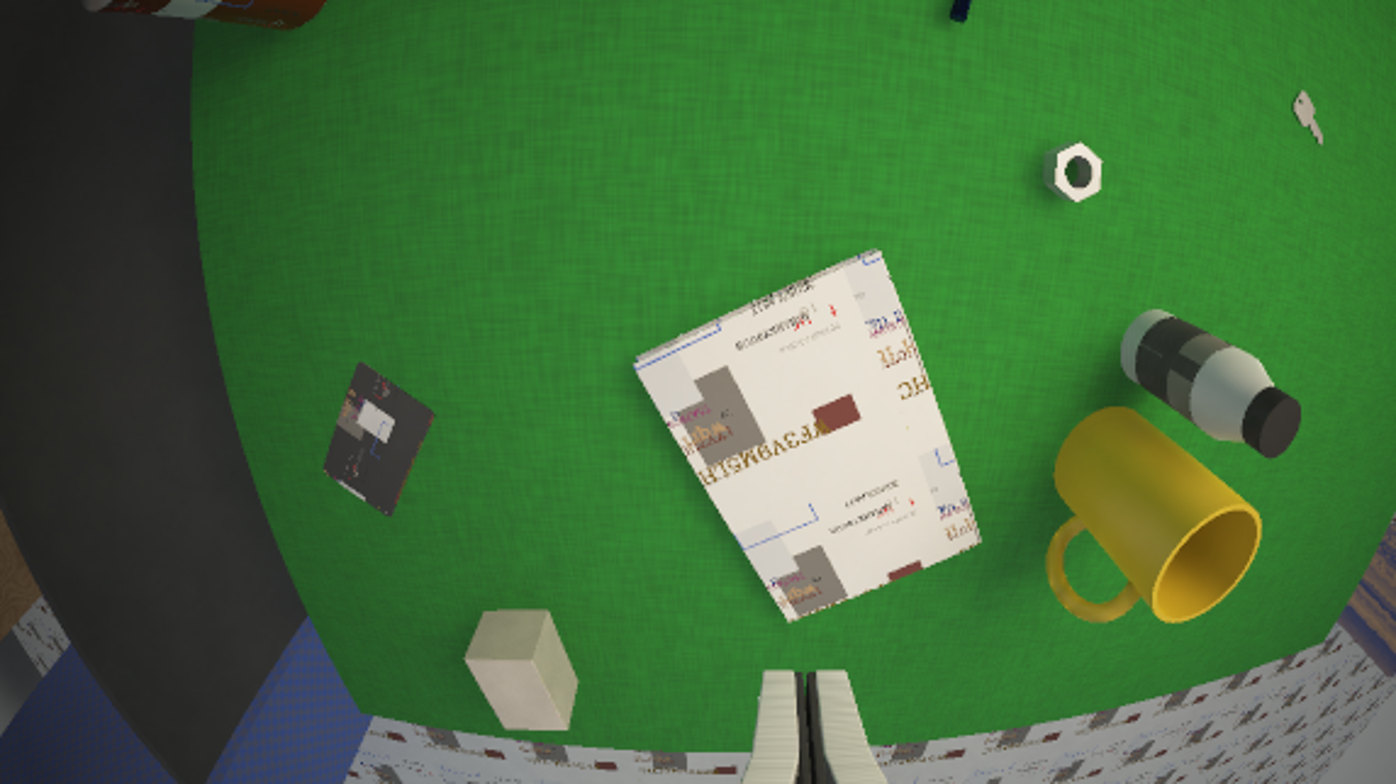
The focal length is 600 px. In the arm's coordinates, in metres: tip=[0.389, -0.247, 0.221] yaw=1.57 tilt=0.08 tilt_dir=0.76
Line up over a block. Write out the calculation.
Block: pixel (522, 670)
Spot straight below the gripper: (757, 366)
Error right in the picture ≈ -0.136 m
Error up in the picture ≈ -0.173 m
Picture right, in the arm's axes = (cos(yaw), sin(yaw)) = (cos(1.57), sin(1.57)) = (0.001, 1.000)
Picture up, in the arm's axes = (-sin(yaw), cos(yaw)) = (-1.000, 0.001)
Move = error right · picture right + error up · picture up = -0.136 · (0.001, 1.000) + (-0.173) · (-1.000, 0.001) = (0.173, -0.136) m
Target = tip + move = (0.389, -0.247) + (0.173, -0.136) = (0.562, -0.383) m
Distance to move = √(0.173² + (-0.136)²) = 0.220 m
Already lined up (within 0.02 m)? 0.220 ≥ 0.02, so no
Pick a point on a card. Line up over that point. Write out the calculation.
Card: pixel (376, 439)
Spot straight below the gripper: (757, 366)
Error right in the picture ≈ -0.215 m
Error up in the picture ≈ -0.045 m
Picture right, in the arm's axes = (cos(yaw), sin(yaw)) = (cos(1.57), sin(1.57)) = (0.001, 1.000)
Picture up, in the arm's axes = (-sin(yaw), cos(yaw)) = (-1.000, 0.001)
Move = error right · picture right + error up · picture up = -0.215 · (0.001, 1.000) + (-0.045) · (-1.000, 0.001) = (0.045, -0.215) m
Target = tip + move = (0.389, -0.247) + (0.045, -0.215) = (0.434, -0.462) m
Distance to move = √(0.045² + (-0.215)²) = 0.220 m
Already lined up (within 0.02 m)? 0.220 ≥ 0.02, so no
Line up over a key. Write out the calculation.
Key: pixel (1307, 115)
Spot straight below the gripper: (757, 366)
Error right in the picture ≈ 0.333 m
Error up in the picture ≈ 0.180 m
Picture right, in the arm's axes = (cos(yaw), sin(yaw)) = (cos(1.57), sin(1.57)) = (0.001, 1.000)
Picture up, in the arm's axes = (-sin(yaw), cos(yaw)) = (-1.000, 0.001)
Move = error right · picture right + error up · picture up = 0.333 · (0.001, 1.000) + 0.180 · (-1.000, 0.001) = (-0.180, 0.333) m
Target = tip + move = (0.389, -0.247) + (-0.180, 0.333) = (0.209, 0.086) m
Distance to move = √((-0.180)² + 0.333²) = 0.379 m
Already lined up (within 0.02 m)? 0.379 ≥ 0.02, so no
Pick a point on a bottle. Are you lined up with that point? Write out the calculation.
Bottle: pixel (1209, 383)
Spot straight below the gripper: (757, 366)
Error right in the picture ≈ 0.203 m
Error up in the picture ≈ 0.021 m (measured in the arm's xy plane; from this camera angle, the point appears below the landing spot)
Picture right, in the arm's axes = (cos(yaw), sin(yaw)) = (cos(1.57), sin(1.57)) = (0.001, 1.000)
Picture up, in the arm's axes = (-sin(yaw), cos(yaw)) = (-1.000, 0.001)
Move = error right · picture right + error up · picture up = 0.203 · (0.001, 1.000) + 0.021 · (-1.000, 0.001) = (-0.021, 0.203) m
Target = tip + move = (0.389, -0.247) + (-0.021, 0.203) = (0.368, -0.044) m
Distance to move = √((-0.021)² + 0.203²) = 0.204 m
Lined up (within 0.02 m)? 0.204 ≥ 0.02, so no
